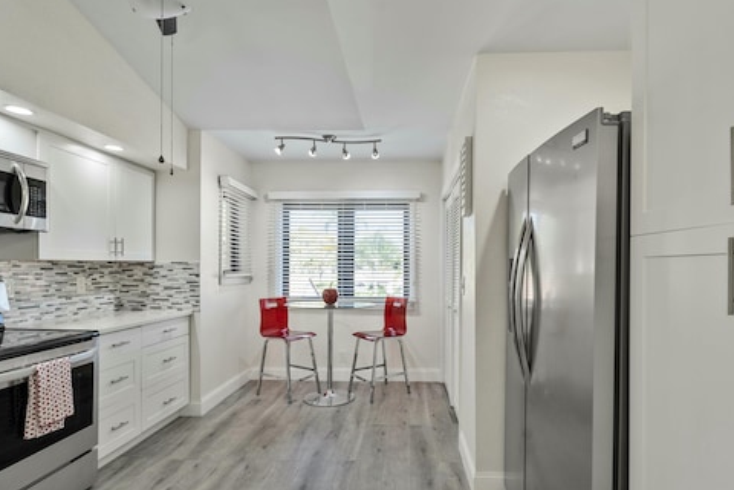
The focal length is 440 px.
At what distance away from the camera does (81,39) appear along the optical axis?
2960mm

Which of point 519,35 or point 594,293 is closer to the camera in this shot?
point 594,293

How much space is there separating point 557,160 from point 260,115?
8.77 ft

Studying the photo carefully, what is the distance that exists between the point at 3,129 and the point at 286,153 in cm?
256

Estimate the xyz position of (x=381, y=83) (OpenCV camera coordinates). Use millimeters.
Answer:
(102, -1025, 2892)

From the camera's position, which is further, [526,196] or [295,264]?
[295,264]

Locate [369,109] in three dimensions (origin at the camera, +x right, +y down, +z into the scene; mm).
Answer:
(28, -997, 3353)

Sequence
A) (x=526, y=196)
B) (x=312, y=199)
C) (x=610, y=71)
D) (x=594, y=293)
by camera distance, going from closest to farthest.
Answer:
(x=594, y=293), (x=526, y=196), (x=610, y=71), (x=312, y=199)

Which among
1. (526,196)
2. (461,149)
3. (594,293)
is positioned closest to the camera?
(594,293)

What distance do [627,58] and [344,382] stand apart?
3982 mm

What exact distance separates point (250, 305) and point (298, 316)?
1.80ft

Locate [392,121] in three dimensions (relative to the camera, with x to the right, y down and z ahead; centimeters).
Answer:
(22, -99, 364)

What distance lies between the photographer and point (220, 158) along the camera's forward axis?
14.4 ft

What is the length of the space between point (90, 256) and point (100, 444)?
124 cm

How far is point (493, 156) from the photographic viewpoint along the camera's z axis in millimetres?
2459

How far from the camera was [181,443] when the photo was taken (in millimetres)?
3259

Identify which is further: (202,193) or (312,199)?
(312,199)

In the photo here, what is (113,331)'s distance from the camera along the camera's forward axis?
2.94m

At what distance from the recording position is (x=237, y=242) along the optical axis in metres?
4.73

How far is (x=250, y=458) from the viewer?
295 cm

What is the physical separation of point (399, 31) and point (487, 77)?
0.56 meters

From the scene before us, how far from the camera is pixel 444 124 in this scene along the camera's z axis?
146 inches

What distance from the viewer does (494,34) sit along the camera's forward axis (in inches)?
90.1
